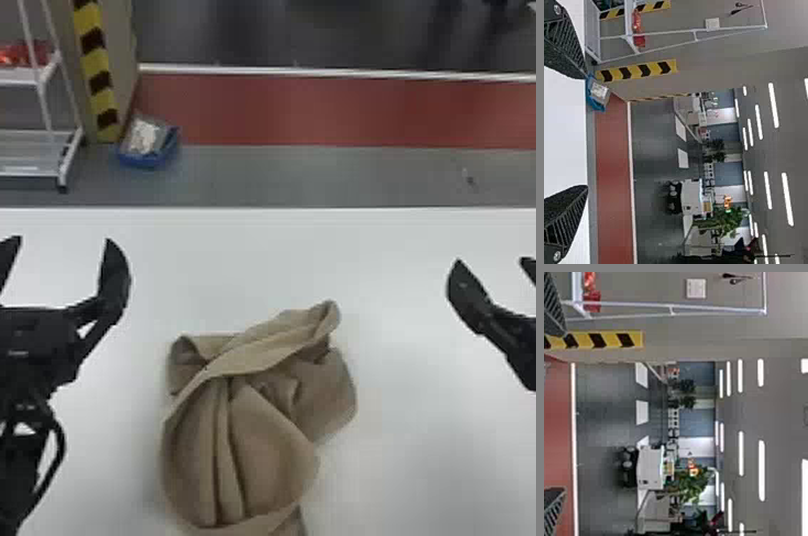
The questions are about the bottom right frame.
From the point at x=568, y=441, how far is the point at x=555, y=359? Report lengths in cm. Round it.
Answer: 77
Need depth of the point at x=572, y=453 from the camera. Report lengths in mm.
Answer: 2922
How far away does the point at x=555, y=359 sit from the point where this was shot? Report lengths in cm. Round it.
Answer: 262
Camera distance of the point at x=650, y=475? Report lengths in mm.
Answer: 4961
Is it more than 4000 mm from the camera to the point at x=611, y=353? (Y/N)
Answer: N
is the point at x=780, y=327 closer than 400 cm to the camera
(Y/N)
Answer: Y
